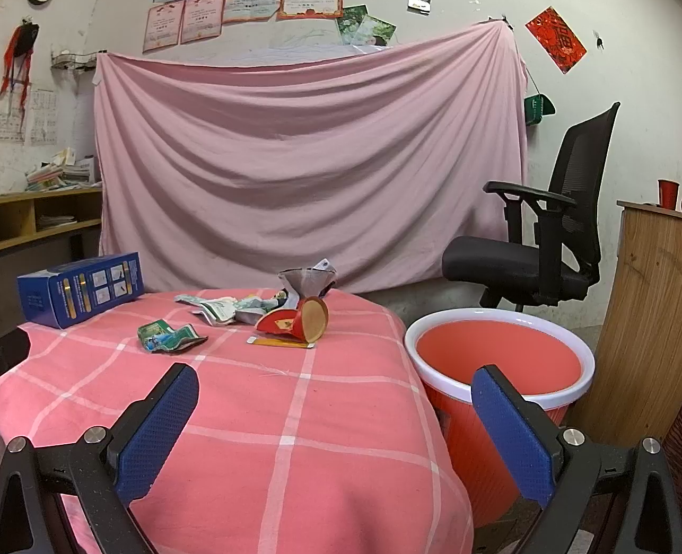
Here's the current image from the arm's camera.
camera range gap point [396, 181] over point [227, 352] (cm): 89.9
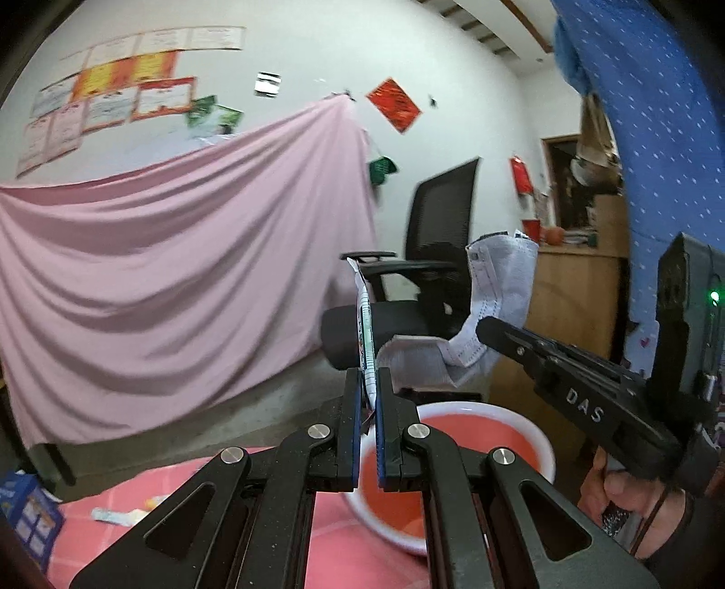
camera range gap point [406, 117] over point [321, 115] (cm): 33.0
